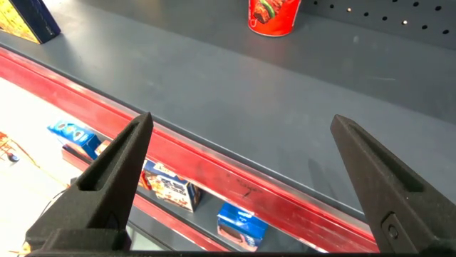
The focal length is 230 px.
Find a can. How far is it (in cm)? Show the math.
Pixel: (273, 13)
Opposite edges: (249, 18), (295, 18)
Size in pixels = 295 - 249 = 46 px
Actual size ≈ 6.4 cm
Depth = focal length × actual size / size in pixels = 230 × 6.4 / 46 = 32.0 cm
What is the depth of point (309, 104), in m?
0.256
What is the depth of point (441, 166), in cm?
21.5
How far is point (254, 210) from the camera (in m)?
0.213
